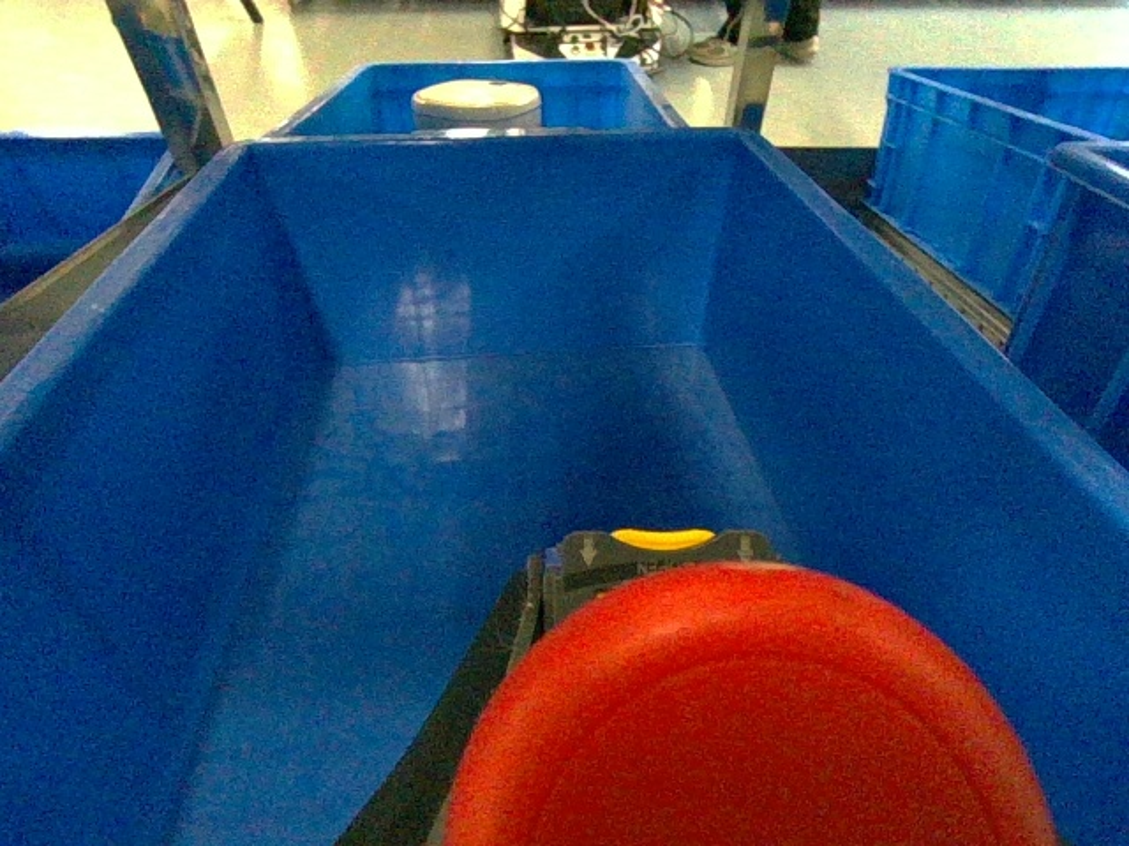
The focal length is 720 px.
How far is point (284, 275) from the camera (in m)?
0.494
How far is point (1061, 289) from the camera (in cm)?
49.9
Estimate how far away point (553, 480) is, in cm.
46.5
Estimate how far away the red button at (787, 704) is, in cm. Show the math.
Real size ≈ 4.5 cm
Edge pixels: (487, 704), (995, 704)
Size in pixels = 995 - 487 = 508 px
Distance = focal length × real size / size in pixels = 720 × 4.5 / 508 = 6.4 cm
